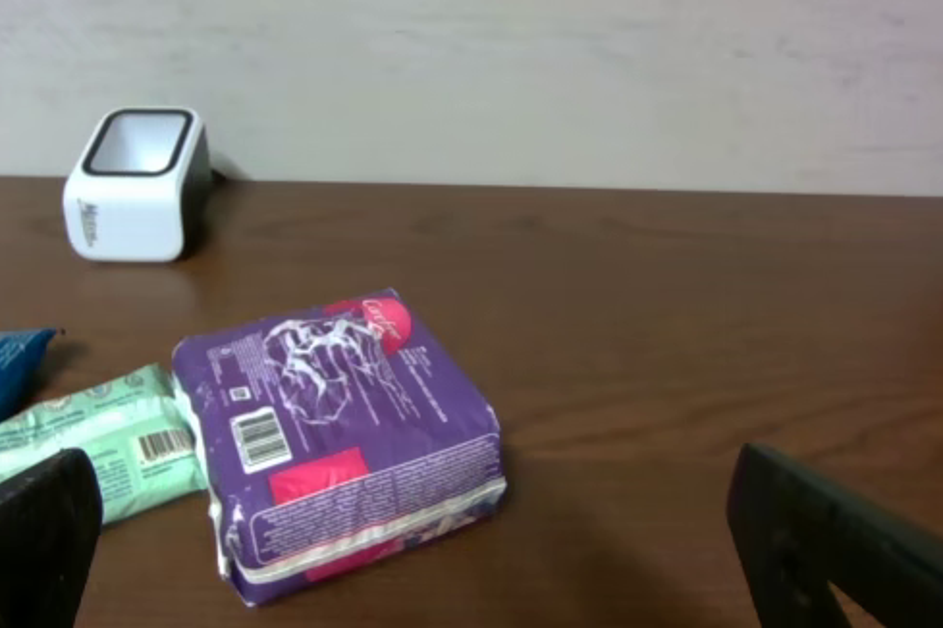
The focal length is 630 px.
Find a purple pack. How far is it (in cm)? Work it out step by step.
Position in the image: (344, 424)
Opposite edges: (208, 474), (489, 406)
Span in pixels = √((489 − 208)² + (474 − 406)²) = 289 px
Real span ≈ 11.8 cm
Distance from the camera = focal length × real span ÷ span in pixels = 630 × 11.8 ÷ 289 = 25.7 cm
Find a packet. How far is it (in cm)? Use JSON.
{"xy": [116, 418], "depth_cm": 29.0}
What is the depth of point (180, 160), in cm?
47.3
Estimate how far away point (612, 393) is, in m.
0.360
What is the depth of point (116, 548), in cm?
26.9
